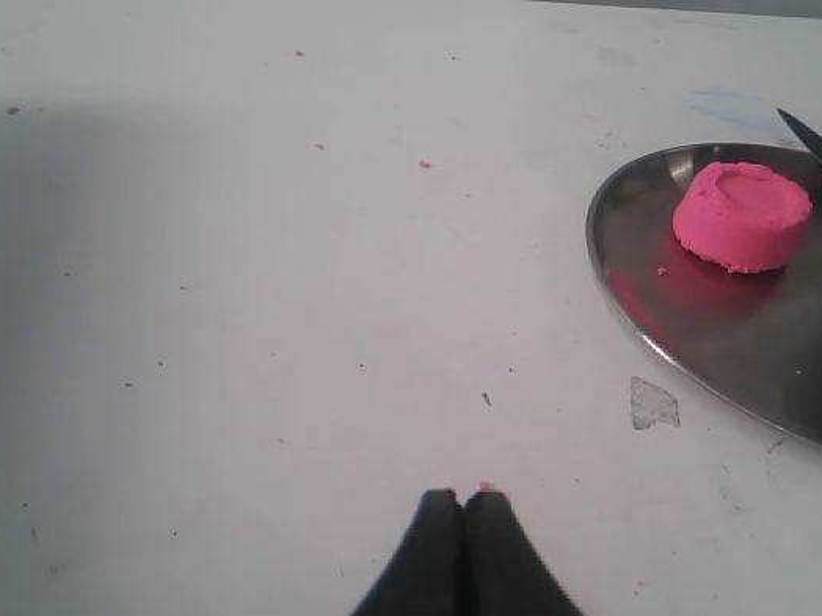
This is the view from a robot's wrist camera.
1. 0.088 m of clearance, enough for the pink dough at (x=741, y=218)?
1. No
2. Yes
2. Yes
